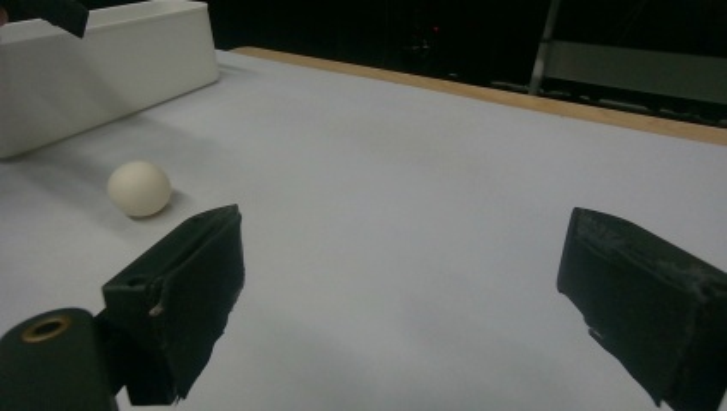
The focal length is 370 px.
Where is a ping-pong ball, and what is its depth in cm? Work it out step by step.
Position in the image: (139, 185)
Edges: (119, 208), (159, 168)
Size in the image = √((159 - 119)² + (208 - 168)²) = 57 px
True size ≈ 3.8 cm
Distance = focal length × true size / size in the image = 370 × 3.8 / 57 = 24.7 cm
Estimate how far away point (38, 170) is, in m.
0.332
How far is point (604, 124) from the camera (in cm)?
38.7
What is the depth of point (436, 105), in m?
0.423
